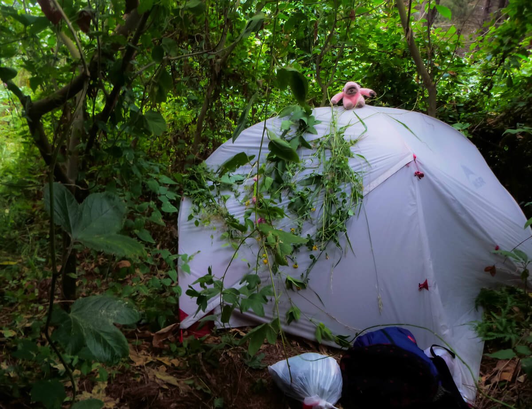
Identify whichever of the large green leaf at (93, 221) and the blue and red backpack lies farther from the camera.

blue and red backpack

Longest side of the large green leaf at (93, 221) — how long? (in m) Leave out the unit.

0.20

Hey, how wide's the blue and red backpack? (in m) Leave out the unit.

0.27

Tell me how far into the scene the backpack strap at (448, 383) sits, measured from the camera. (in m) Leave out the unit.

1.46

